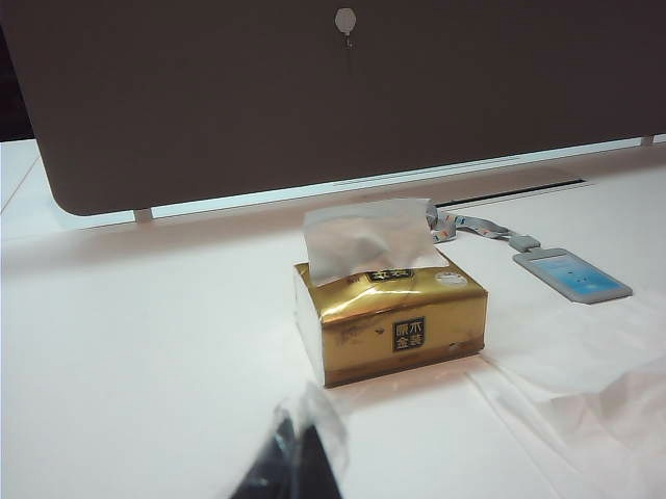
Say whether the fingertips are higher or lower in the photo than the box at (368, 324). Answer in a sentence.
In the photo, the fingertips appear lower than the box at (368, 324).
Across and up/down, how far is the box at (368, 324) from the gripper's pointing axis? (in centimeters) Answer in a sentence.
The alignment correction needed for the box at (368, 324) in the gripper's own frame is 2.7 cm right and 13.2 cm down.
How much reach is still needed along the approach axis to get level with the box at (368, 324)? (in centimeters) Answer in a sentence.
Counting only the direction the gripper points, the box at (368, 324) is ahead of the jaw tips by 20.6 cm.
